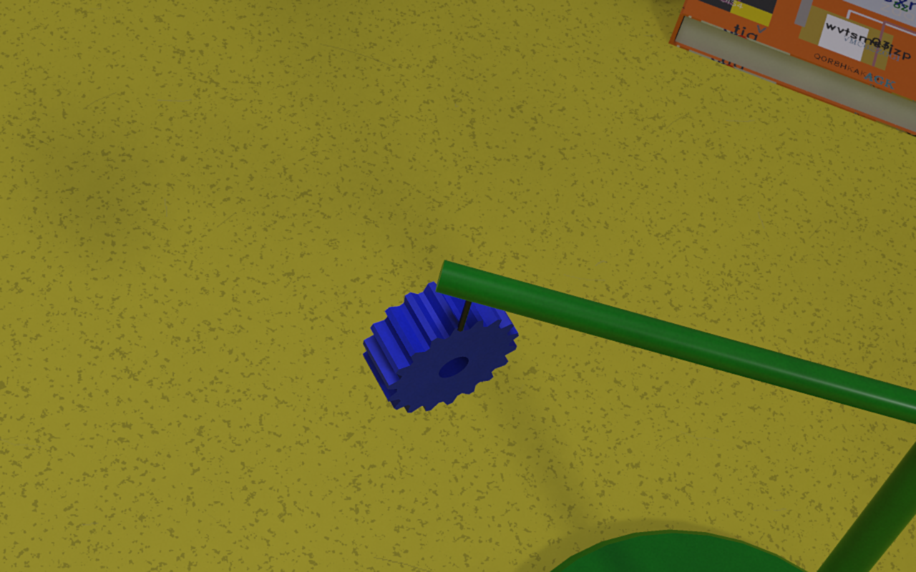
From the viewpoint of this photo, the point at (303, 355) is 59.7 cm away.
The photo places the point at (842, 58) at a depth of 72.5 cm.
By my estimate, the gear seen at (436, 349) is 38.3 cm from the camera.
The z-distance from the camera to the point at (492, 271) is 63.8 cm.
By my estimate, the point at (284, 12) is 70.5 cm from the camera.
